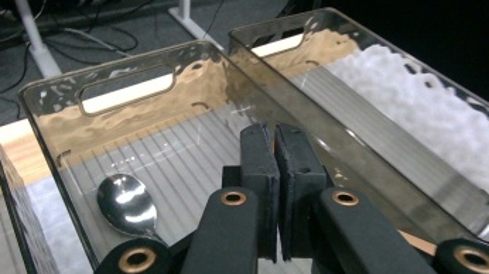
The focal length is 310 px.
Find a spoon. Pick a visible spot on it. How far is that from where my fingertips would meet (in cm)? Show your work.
Where the fingertips would meet: pixel (269, 150), depth: about 11.4 cm
Spoon: pixel (126, 205), depth: about 22.8 cm
Forward = object depth - fingertip depth = 22.8 - 11.4 = 11.4 cm
Right of the fingertips: about -9.6 cm
Down from the fingertips: about 4.9 cm
Total distance = sqrt(forward^2 + right^2 + down^2) = sqrt(11.4^2 + (-9.6)^2 + 4.9^2) = 15.7 cm
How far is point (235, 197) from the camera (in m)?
0.072
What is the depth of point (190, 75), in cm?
29.1
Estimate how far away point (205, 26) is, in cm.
174.3
